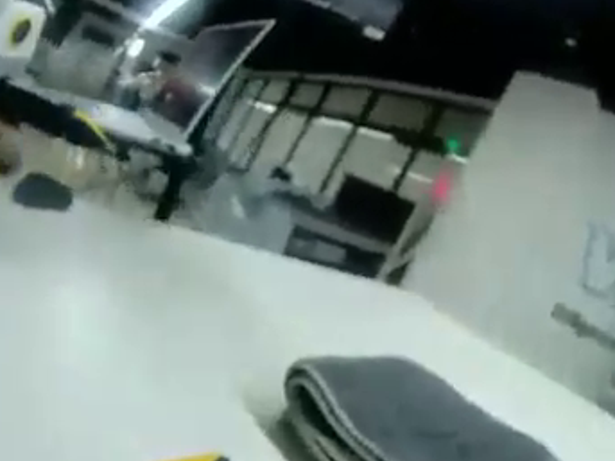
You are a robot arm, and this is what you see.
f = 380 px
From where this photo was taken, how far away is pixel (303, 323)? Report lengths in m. The camera sees pixel (303, 323) at a depth of 0.5 m.
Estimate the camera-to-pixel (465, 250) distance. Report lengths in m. The depth of pixel (465, 250) is 2.8 m.
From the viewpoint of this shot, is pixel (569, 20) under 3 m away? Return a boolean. true
